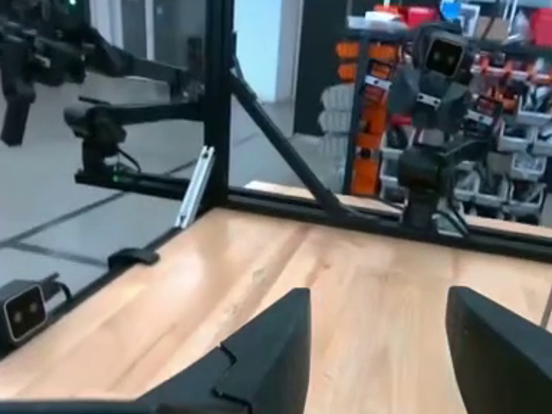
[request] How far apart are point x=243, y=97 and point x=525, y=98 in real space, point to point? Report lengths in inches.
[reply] 70.9 inches
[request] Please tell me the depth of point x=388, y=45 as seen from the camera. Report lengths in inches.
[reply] 101.8 inches
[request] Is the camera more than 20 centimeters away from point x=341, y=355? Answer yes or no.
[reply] yes
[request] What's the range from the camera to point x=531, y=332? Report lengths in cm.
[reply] 7.3 centimeters
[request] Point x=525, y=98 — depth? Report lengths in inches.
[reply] 81.0 inches
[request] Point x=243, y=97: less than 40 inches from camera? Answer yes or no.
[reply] yes
